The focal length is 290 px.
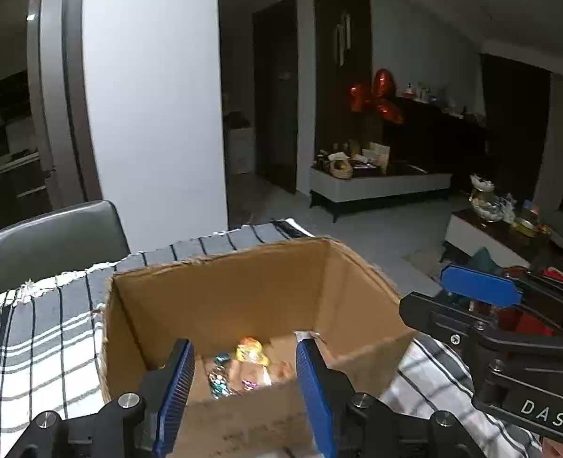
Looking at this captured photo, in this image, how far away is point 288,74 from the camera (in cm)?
256.9

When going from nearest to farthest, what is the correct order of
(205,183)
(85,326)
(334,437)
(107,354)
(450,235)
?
(334,437), (107,354), (85,326), (205,183), (450,235)

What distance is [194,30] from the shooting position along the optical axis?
1.01 metres

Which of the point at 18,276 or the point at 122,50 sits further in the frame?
the point at 122,50

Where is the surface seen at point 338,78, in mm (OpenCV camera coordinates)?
(528, -1332, 2282)

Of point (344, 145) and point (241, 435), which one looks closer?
point (241, 435)

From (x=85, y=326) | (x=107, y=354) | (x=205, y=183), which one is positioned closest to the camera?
(x=107, y=354)

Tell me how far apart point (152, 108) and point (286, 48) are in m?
1.98

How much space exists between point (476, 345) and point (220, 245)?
531mm

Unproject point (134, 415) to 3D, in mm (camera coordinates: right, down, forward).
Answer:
(-41, 52, 61)

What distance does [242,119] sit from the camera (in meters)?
3.40

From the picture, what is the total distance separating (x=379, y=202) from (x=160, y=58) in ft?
7.79

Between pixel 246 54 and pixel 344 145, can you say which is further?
pixel 246 54

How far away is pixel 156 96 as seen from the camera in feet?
3.50

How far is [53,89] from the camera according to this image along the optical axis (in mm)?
896

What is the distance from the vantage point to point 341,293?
303 mm

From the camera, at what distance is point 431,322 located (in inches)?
4.72

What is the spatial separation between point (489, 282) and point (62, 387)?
0.45m

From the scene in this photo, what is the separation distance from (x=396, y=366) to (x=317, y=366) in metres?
0.16

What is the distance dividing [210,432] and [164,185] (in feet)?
4.12

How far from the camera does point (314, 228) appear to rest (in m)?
2.30

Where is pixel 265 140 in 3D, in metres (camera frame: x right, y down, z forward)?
(-0.159, -1.029, 3.247)

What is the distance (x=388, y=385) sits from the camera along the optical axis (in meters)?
0.23
